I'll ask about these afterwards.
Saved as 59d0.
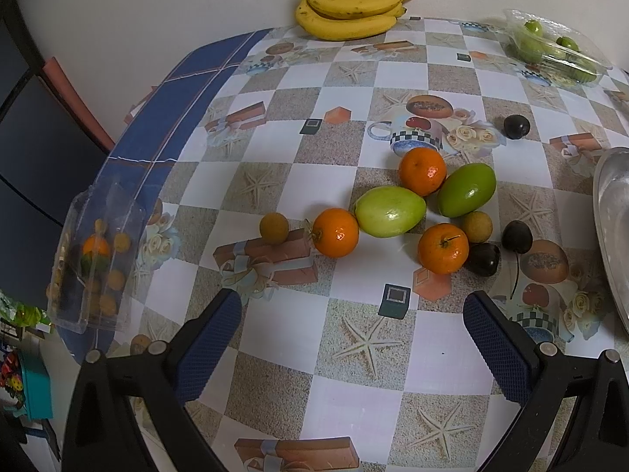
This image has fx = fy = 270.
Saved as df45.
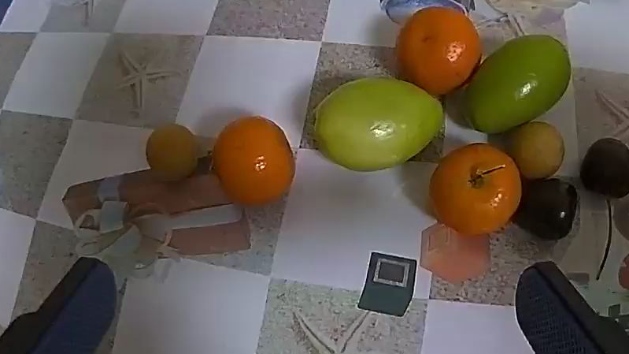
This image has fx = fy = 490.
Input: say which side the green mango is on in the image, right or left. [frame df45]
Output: right
